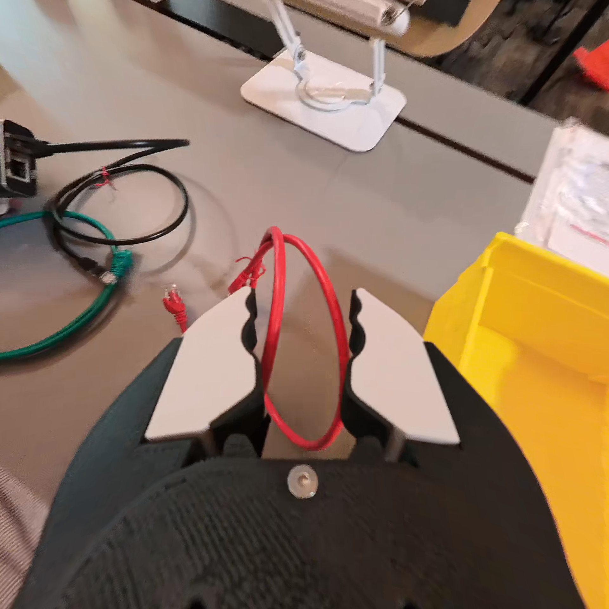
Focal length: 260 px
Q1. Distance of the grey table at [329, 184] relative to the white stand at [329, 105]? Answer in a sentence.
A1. The real-world distance between the white stand at [329, 105] and the grey table at [329, 184] is approximately 150 millimetres.

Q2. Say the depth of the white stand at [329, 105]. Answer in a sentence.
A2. The z-distance from the camera to the white stand at [329, 105] is 386 millimetres.

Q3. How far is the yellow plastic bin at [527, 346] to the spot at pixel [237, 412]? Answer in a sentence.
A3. As the crow flies, the yellow plastic bin at [527, 346] to the spot at pixel [237, 412] is 324 millimetres.

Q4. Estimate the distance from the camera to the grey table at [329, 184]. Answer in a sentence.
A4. In this image, the depth of the grey table at [329, 184] is roughly 337 millimetres.

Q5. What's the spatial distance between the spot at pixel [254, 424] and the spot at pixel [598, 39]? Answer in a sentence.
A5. Measured point to point, the spot at pixel [254, 424] and the spot at pixel [598, 39] are 3939 millimetres apart.

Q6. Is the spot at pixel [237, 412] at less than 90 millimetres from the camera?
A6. yes

